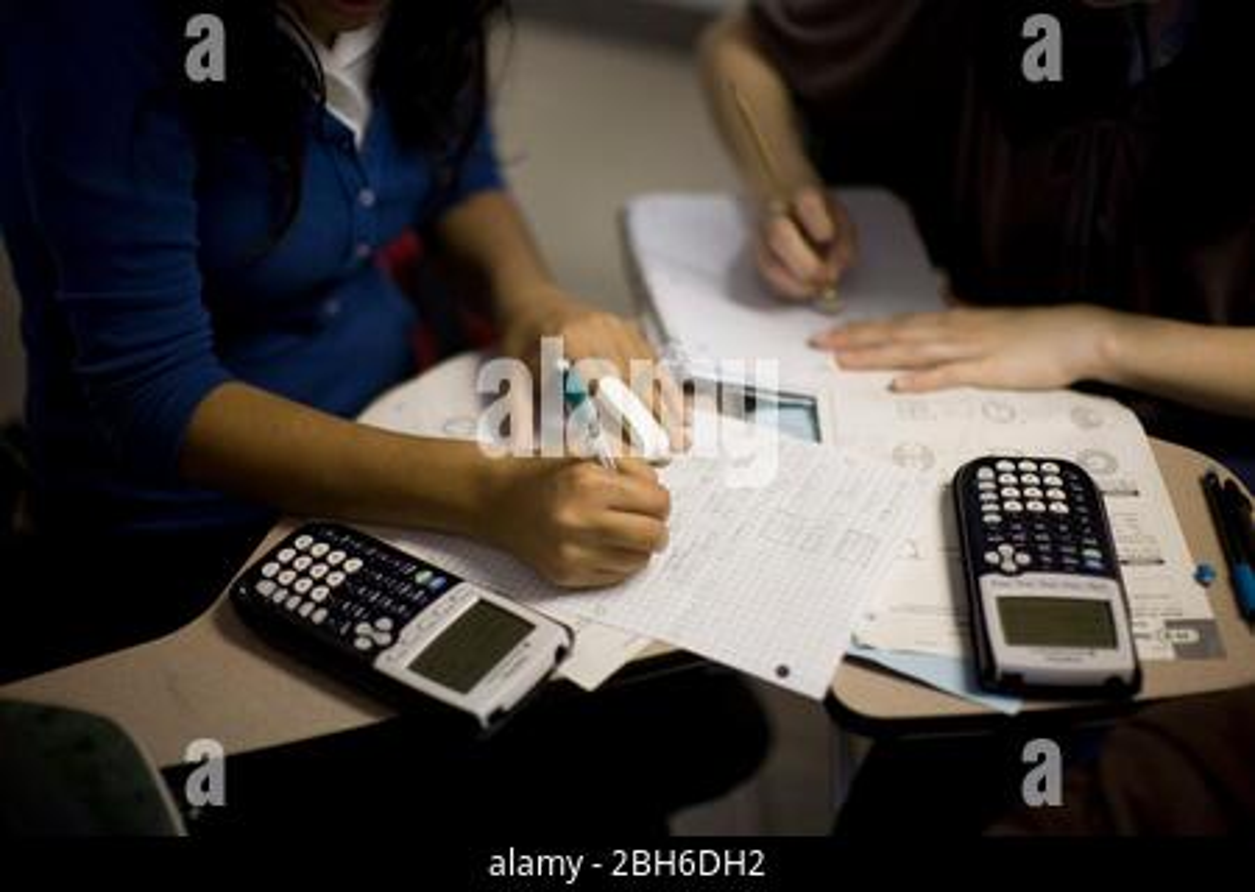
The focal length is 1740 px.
Prompt: Do you think the black graphing calculator located at (400,623) or the spot at pixel (918,20) is closer to the camera? Reply in plain English.
Response: The closer one is the black graphing calculator located at (400,623).

Prompt: how far away is the black graphing calculator located at (400,623) from the white worksheet located at (743,561)
Measure in centimeters. Reply in plain English.
Response: I'd say 17.7 cm.

Prompt: Is the pencil in front of the white worksheet located at (743,561), as seen from the camera? True or false?
Response: False

Prompt: How far is the spot at pixel (916,40) from where the picture was taken? Measure in centimeters. Reply in plain English.
Response: Approximately 108.6 cm.

